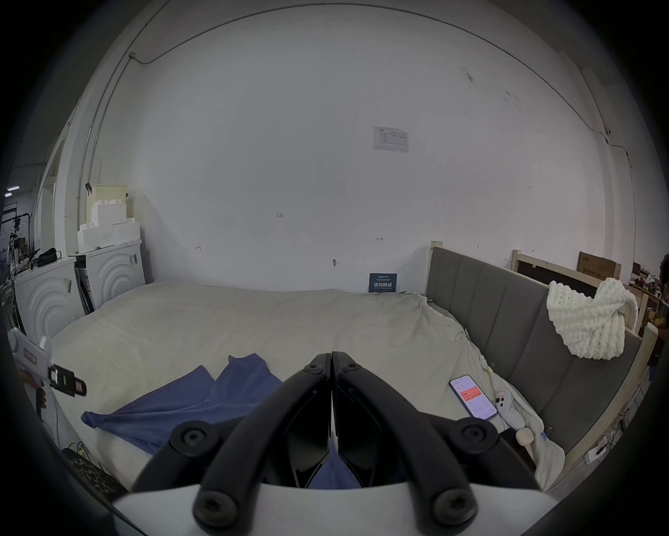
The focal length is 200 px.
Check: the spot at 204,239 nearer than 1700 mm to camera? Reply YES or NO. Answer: YES
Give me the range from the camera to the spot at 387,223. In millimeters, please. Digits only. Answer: 1150
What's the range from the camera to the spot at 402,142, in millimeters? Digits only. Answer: 1027
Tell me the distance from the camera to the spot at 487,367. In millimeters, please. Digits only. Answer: 436
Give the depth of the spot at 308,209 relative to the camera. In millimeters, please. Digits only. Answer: 1138
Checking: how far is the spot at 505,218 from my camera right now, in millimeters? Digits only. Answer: 1104
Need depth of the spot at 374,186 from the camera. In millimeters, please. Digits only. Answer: 1100
